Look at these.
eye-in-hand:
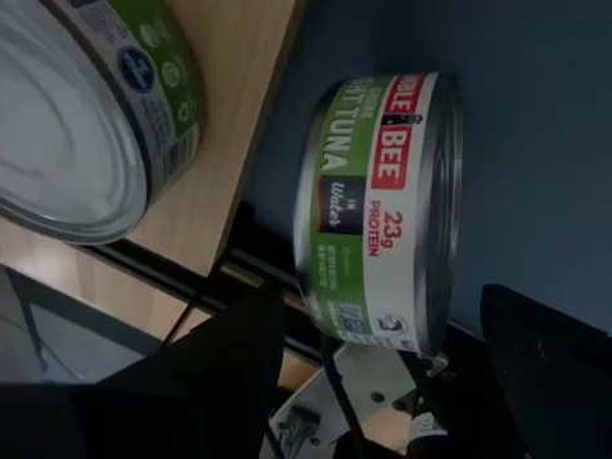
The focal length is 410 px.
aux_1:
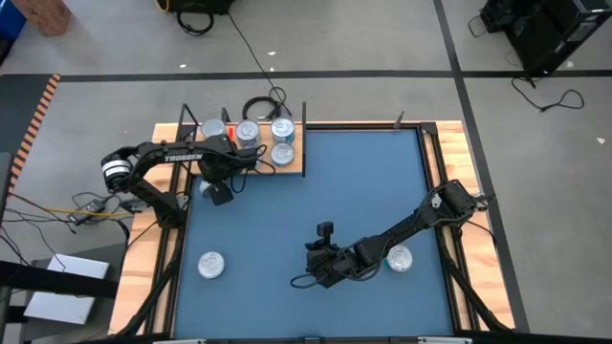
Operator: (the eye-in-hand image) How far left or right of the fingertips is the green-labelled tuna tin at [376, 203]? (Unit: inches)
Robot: About 0.2 inches left, I think.
